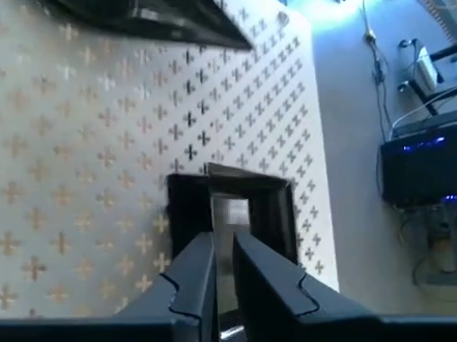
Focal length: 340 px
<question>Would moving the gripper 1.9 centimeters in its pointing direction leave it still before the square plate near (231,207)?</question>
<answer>Yes.</answer>
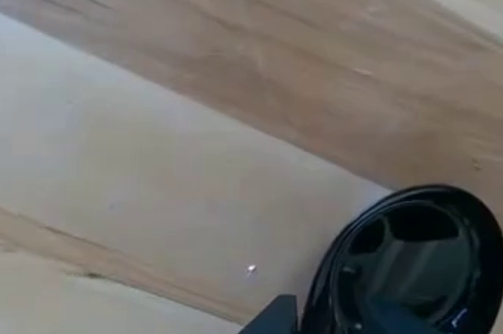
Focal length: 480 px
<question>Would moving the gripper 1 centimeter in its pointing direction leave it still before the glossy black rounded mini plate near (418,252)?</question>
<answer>Yes.</answer>
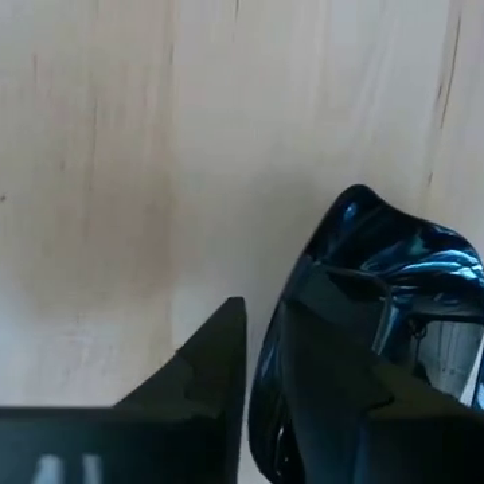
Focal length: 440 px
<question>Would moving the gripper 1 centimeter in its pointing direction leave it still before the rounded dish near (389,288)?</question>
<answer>Yes.</answer>
